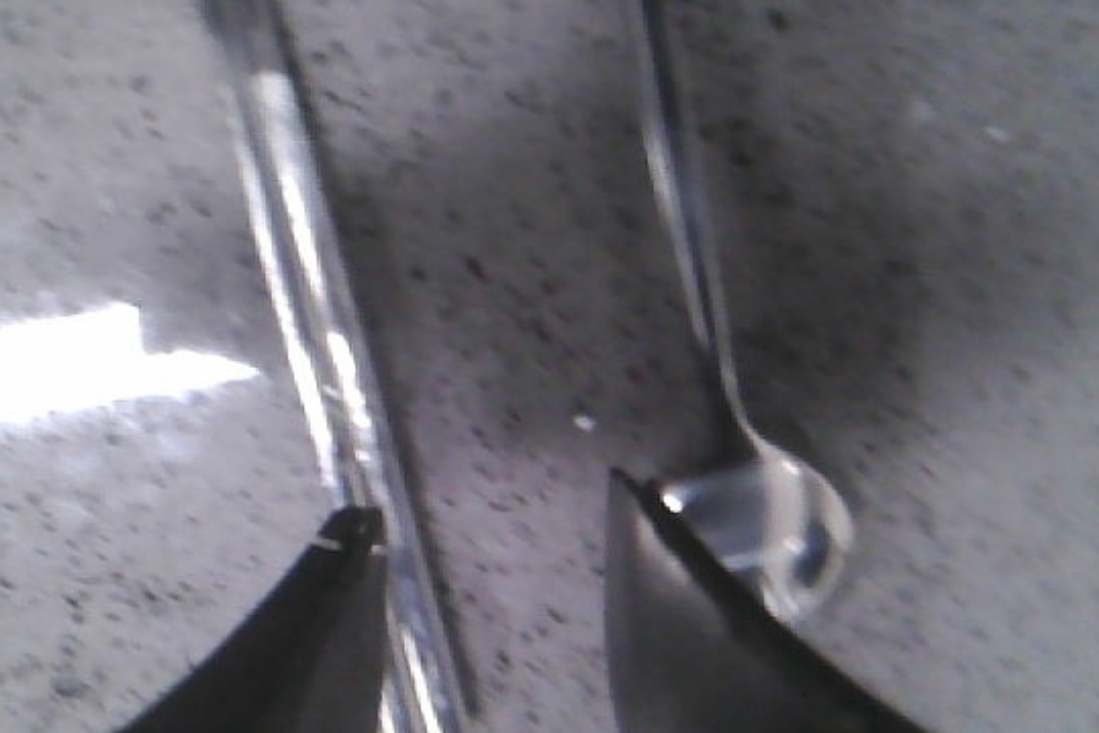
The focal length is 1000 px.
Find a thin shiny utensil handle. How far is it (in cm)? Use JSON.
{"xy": [295, 233], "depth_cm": 15.5}
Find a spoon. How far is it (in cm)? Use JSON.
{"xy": [762, 509], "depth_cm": 16.5}
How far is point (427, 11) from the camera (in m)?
0.150
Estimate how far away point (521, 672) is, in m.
0.177
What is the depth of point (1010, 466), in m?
0.175
